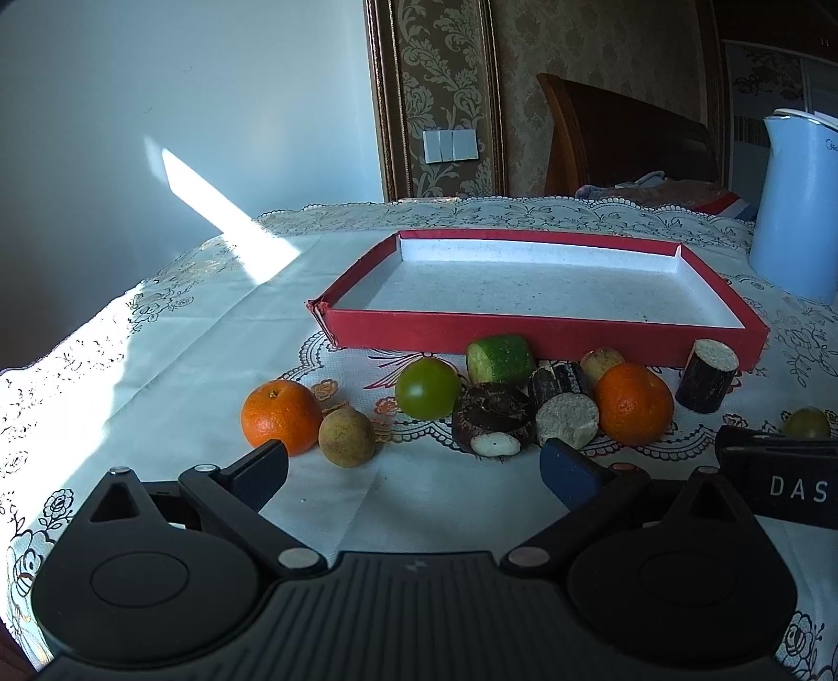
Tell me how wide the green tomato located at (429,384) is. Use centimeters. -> 3.1
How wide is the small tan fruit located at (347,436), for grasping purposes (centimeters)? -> 2.7
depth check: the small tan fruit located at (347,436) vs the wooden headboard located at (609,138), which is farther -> wooden headboard
